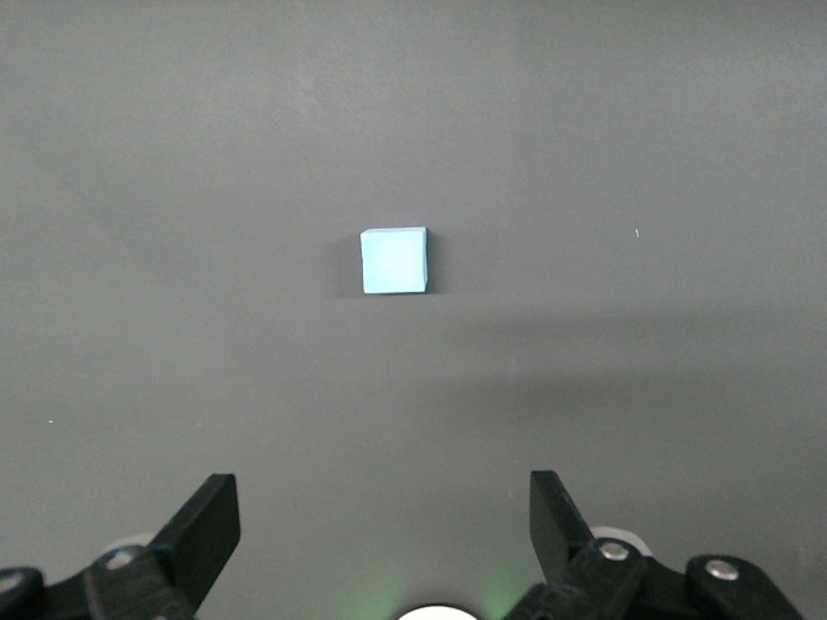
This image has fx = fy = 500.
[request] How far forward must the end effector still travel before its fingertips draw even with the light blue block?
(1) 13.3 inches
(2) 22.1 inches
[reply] (1) 13.3 inches
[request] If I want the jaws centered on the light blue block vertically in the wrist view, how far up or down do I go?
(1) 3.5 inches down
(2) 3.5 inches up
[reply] (2) 3.5 inches up
